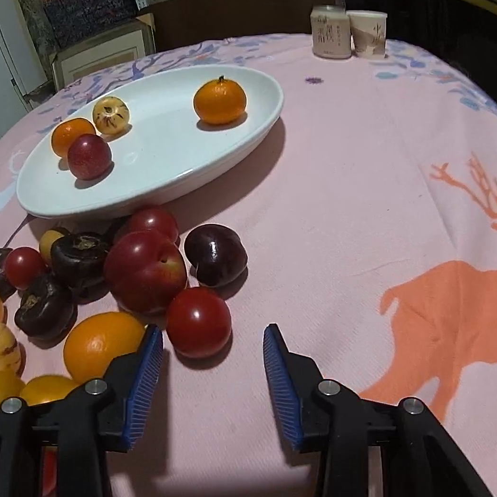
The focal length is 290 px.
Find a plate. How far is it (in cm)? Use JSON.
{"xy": [168, 153], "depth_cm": 23.2}
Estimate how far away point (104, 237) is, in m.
0.171
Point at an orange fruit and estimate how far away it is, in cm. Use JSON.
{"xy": [221, 100], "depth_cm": 21.7}
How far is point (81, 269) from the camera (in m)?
0.147
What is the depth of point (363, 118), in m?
0.227
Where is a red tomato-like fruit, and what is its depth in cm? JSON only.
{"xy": [197, 315], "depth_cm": 11.6}
